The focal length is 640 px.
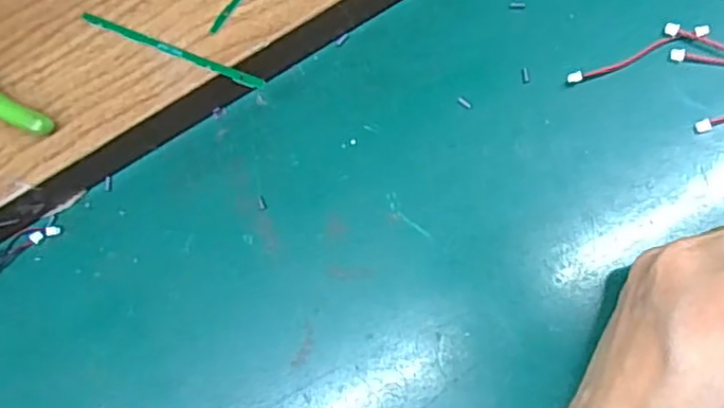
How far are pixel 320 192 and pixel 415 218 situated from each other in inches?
1.66

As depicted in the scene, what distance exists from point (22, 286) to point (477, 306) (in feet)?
0.66

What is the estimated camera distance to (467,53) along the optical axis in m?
0.27

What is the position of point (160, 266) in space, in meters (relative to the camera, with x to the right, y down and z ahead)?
(-0.086, 0.027, 0.281)

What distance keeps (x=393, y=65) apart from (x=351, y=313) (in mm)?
106

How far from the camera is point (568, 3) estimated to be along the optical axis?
10.42 inches

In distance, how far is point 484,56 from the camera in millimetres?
267

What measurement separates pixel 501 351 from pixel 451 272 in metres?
0.04

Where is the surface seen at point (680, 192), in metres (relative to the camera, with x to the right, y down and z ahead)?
(0.124, -0.004, 0.244)

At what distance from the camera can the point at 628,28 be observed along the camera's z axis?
10.11 inches

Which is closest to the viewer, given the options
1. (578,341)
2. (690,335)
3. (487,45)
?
(690,335)

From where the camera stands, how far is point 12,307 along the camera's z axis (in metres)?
0.29

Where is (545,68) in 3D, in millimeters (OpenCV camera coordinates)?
(76, -55, 261)

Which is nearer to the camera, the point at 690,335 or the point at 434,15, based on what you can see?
the point at 690,335

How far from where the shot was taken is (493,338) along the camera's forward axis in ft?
0.81

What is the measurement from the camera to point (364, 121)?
27.3 cm

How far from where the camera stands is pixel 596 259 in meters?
0.25

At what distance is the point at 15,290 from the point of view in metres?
0.29

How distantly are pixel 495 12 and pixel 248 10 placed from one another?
103 mm

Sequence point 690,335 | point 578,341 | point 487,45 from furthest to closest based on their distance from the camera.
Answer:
point 487,45, point 578,341, point 690,335

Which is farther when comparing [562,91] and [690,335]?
[562,91]

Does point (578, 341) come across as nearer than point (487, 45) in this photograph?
Yes

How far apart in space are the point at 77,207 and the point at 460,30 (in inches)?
7.33
